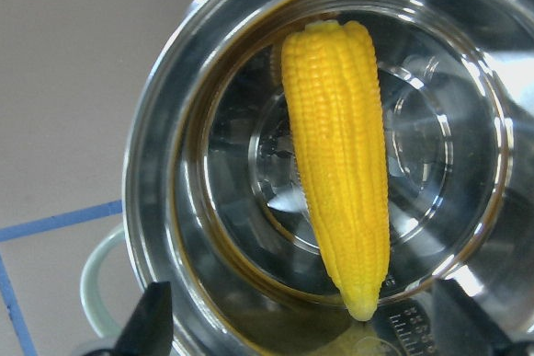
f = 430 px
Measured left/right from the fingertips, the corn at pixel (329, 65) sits 0.020 metres right.
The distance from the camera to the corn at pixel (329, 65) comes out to 0.217 metres.
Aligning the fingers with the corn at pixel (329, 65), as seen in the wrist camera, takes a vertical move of 0.087 metres up.
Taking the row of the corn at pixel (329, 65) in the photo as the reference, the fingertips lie below it.
